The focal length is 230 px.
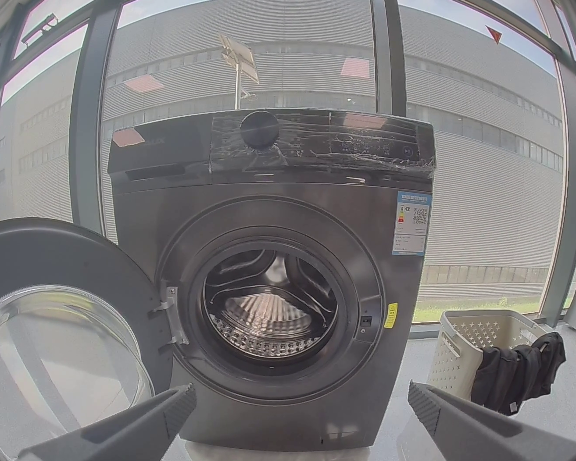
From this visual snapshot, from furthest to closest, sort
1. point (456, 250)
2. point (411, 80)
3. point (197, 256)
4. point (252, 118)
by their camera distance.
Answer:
point (456, 250) > point (411, 80) > point (197, 256) > point (252, 118)

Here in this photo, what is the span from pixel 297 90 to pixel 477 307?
60.44 inches

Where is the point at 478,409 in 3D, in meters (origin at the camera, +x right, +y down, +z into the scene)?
(0.065, 0.057, 0.046)

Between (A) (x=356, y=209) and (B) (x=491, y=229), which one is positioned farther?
(B) (x=491, y=229)

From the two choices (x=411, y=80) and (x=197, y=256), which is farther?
(x=411, y=80)

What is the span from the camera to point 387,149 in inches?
13.59

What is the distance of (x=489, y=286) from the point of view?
1044 mm

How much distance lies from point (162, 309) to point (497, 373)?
0.786 m

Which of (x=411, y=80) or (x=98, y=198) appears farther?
(x=98, y=198)

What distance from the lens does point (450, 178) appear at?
0.977m

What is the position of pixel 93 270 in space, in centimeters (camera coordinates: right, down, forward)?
(-27.8, 4.5, 26.5)

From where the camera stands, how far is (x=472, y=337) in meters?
0.633

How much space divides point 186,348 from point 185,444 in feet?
1.307

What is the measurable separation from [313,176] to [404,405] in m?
0.839

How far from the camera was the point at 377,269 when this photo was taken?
378 millimetres

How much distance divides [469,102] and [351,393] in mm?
1383

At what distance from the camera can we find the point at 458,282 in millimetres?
1048

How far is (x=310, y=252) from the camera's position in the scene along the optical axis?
0.384 metres

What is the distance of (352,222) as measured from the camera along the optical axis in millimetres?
368

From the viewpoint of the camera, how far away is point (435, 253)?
103.0 centimetres

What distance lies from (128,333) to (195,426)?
0.390m

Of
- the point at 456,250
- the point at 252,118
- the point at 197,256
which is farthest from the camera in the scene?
the point at 456,250

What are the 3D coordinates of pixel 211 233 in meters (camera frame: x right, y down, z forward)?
(-0.131, 0.003, 0.384)
